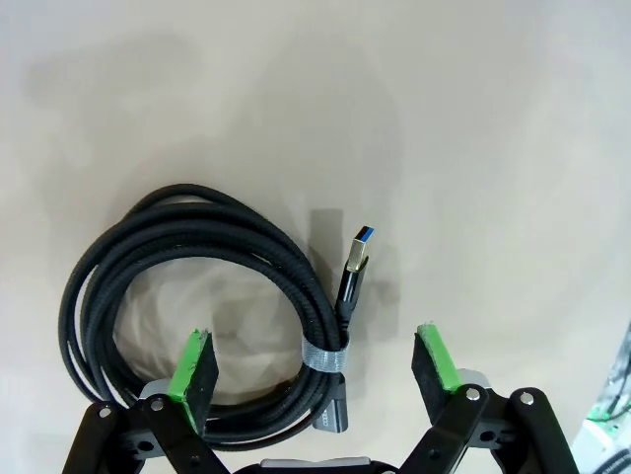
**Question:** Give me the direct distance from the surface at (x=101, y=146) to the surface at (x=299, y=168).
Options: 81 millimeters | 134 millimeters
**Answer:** 81 millimeters

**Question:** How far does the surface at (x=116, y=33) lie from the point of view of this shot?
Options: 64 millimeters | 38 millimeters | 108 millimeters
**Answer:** 108 millimeters

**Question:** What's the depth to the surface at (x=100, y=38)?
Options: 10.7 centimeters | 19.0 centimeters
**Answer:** 10.7 centimeters

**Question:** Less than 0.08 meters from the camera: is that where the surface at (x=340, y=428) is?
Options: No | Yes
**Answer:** No

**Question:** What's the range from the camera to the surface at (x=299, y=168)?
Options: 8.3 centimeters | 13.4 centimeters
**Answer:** 13.4 centimeters

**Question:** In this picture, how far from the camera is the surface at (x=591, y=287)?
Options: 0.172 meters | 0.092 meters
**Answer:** 0.172 meters

